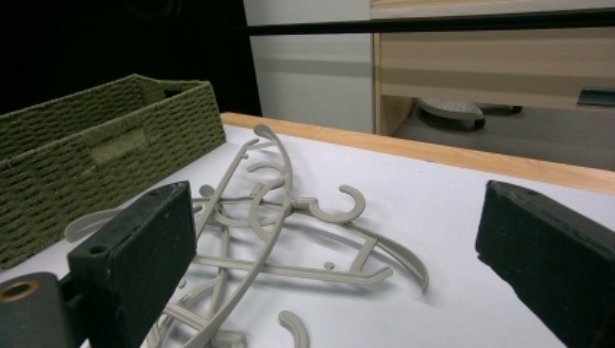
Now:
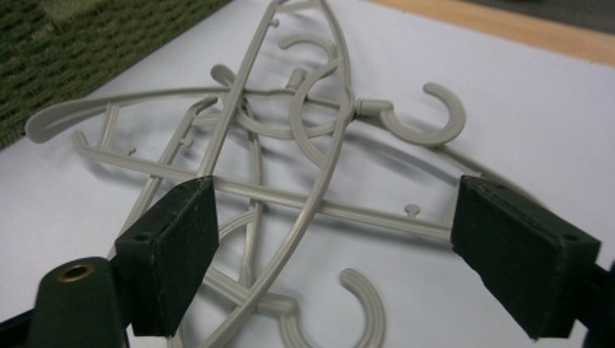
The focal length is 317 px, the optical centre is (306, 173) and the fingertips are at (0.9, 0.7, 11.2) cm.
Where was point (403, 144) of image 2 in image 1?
[327, 225]
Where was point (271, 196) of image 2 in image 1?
[234, 264]
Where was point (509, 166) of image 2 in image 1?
[403, 235]
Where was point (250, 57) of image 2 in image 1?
[226, 178]
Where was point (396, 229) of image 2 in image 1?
[317, 279]
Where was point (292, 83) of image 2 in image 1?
[253, 192]
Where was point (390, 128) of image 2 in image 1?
[315, 214]
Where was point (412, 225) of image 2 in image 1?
[328, 275]
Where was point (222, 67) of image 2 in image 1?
[207, 186]
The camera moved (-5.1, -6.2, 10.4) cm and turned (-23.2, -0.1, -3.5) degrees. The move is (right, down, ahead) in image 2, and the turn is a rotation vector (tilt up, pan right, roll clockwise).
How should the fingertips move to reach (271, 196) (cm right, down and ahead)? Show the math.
Same point in image 1: (234, 264)
Lens distortion: small
With the camera's turn undone = (234, 264) rotated by (23.2, 0.1, 3.5) degrees = (235, 129)
Disparity in y = 129 - 196 = -67 px
Pixels from centre = 129 - 173 = -44 px
Depth = (focal length * move down - pixels from centre * move ahead) / disparity = (317 * (-6.2) - (-44) * 10.4) / (-67) = (-1965.4 - (-457.6)) / (-67) = -1507.8 / (-67) = 22.5 cm
Right of the camera = (x - centre x) * depth / focal length = (271 - 306) * 22.5 / 317 = -2.5 cm
Down from the camera = (y - centre y) * depth / focal length = (196 - 173) * 22.5 / 317 = 1.6 cm
From the fingertips = (right, down, depth) - fingertips = (-2.5, 1.6, 22.5) - (0.9, 0.7, 11.2) = (-3.4, 0.9, 11.3) cm
Is that point where the fingertips would close? no
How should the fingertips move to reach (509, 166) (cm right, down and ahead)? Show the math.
Same point in image 1: (403, 235)
Lens distortion: small
With the camera's turn undone = (403, 235) rotated by (23.2, 0.1, 3.5) degrees = (404, 111)
Disparity in x = 404 - 509 = -105 px
Pixels from centre = 404 - 306 = 98 px
Depth = (focal length * move right - pixels from centre * move ahead) / disparity = (317 * (-5.1) - 98 * 10.4) / (-105) = (-1616.7 - 1019.2) / (-105) = -2635.9 / (-105) = 25.1 cm
Right of the camera ≈ 16.3 cm
Down from the camera ≈ -0.6 cm
From the fingertips = (right, down, depth) - fingertips = (16.3, -0.6, 25.1) - (0.9, 0.7, 11.2) = (15.4, -1.3, 13.9) cm
Is that point where the fingertips would close? no
